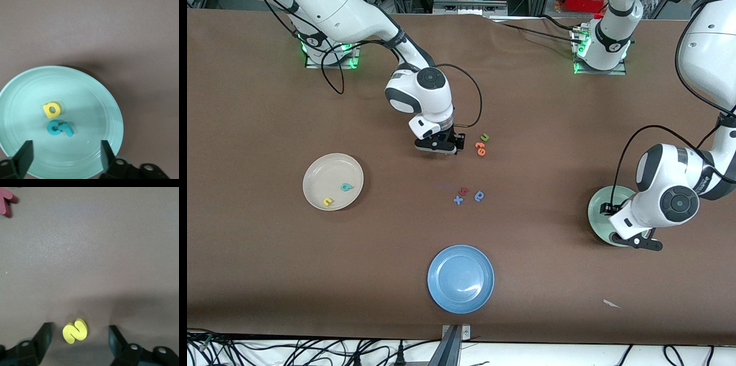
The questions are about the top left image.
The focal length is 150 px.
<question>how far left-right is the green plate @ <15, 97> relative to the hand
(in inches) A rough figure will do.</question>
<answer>3 to the left</answer>
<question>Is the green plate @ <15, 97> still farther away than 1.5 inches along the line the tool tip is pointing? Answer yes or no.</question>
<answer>Yes.</answer>
